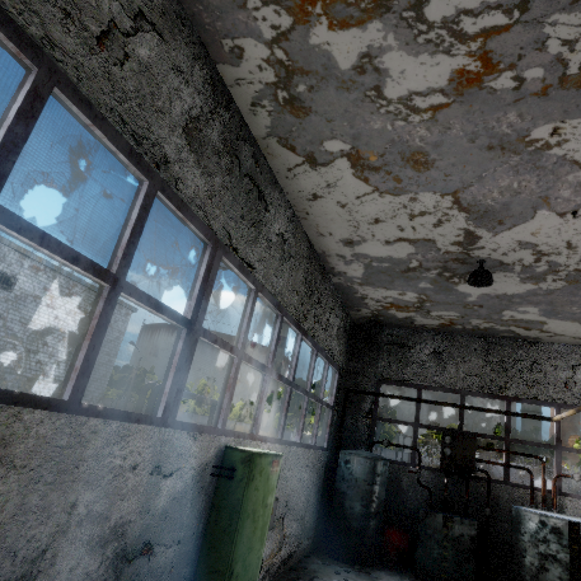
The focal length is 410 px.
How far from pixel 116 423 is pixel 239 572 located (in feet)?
10.9

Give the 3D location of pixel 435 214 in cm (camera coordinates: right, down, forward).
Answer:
(260, -135, 709)

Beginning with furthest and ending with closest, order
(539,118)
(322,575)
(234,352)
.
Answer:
(322,575), (234,352), (539,118)

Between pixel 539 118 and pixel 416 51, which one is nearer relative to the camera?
pixel 416 51

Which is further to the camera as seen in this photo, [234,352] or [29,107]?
[234,352]

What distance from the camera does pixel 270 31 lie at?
4.65m

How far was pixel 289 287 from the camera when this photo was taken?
26.4 ft

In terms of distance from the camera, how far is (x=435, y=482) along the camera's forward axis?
1136cm

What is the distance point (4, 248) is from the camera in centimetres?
2708

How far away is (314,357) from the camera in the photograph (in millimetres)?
10081

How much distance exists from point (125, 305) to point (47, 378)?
836 cm

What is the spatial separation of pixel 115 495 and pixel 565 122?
654 cm

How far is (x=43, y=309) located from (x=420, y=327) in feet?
88.6

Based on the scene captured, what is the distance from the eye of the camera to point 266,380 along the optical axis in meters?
7.45

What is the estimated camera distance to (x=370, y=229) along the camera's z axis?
8047mm

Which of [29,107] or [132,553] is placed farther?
[132,553]

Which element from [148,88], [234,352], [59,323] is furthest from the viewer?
[59,323]

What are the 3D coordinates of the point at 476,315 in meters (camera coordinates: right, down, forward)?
(5.28, 0.73, 11.08)

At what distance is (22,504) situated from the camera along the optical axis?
127 inches

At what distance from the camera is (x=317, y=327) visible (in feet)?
32.6

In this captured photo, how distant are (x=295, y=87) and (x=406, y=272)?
5.45 m

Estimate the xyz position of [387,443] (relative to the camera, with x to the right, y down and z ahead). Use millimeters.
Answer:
(2912, 4544, 11727)

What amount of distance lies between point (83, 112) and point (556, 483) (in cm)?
1318
